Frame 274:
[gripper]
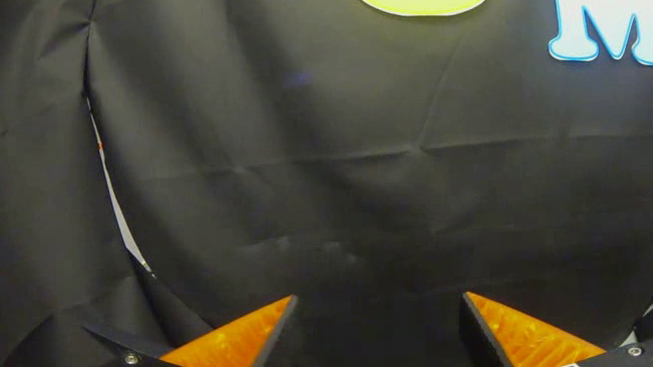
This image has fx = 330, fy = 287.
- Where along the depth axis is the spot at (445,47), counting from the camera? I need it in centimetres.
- 51.4 cm.
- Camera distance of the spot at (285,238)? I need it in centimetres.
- The camera is 63.6 cm from the spot at (285,238).
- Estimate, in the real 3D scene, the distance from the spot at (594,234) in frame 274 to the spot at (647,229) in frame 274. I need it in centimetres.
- Best guess: 19.0 cm.
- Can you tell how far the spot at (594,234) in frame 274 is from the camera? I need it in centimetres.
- 57.8 cm.
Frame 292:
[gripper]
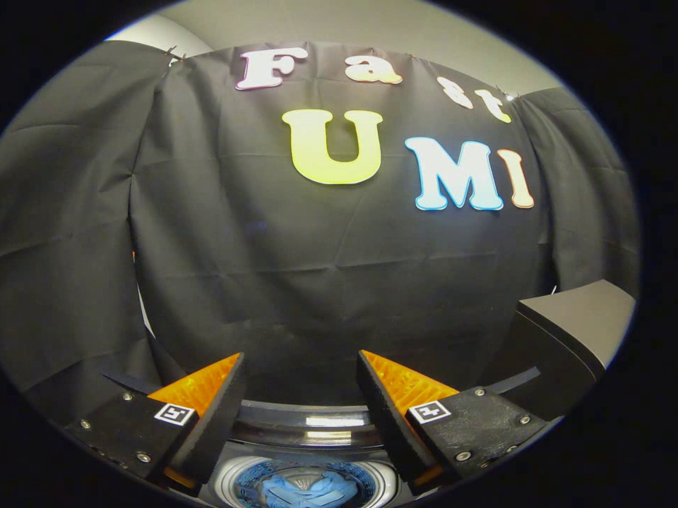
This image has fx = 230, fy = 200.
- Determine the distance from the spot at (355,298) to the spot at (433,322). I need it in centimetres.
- Somewhere around 32.5 cm.
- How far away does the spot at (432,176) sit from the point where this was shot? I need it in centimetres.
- Depth: 71.1 cm.
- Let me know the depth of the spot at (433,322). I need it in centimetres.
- 75.9 cm from the camera.
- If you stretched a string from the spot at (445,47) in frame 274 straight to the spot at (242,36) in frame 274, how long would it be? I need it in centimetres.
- I get 36.4 cm.
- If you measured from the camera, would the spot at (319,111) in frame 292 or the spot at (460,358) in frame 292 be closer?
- Pretty sure it's the spot at (319,111) in frame 292.
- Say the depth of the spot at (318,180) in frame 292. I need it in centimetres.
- Roughly 66.6 cm from the viewpoint.
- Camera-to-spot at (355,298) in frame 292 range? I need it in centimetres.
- Approximately 71.0 cm.
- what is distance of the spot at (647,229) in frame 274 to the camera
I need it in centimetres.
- About 52.9 cm.
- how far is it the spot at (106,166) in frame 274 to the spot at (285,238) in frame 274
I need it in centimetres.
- My estimate is 38.7 cm.
